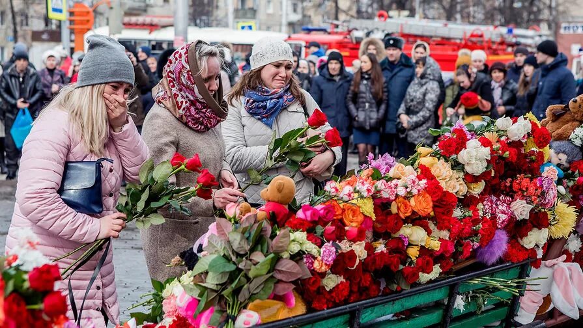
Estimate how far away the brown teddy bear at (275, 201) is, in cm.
310.2
